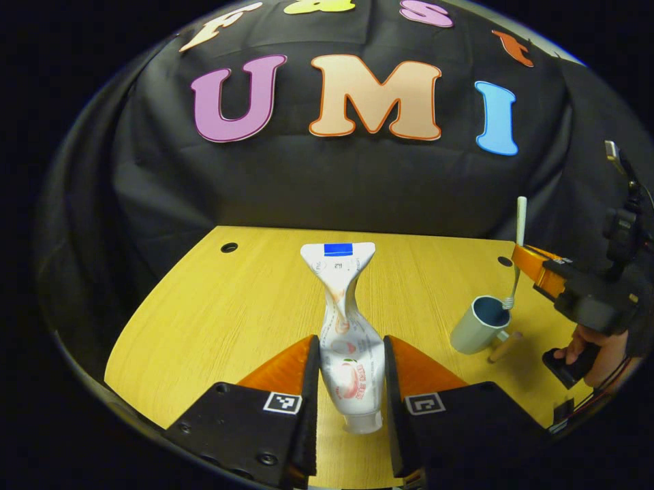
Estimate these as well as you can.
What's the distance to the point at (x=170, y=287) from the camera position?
41.1 cm
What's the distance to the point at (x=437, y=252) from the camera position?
52.1 cm
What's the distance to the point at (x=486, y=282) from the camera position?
40.8 cm
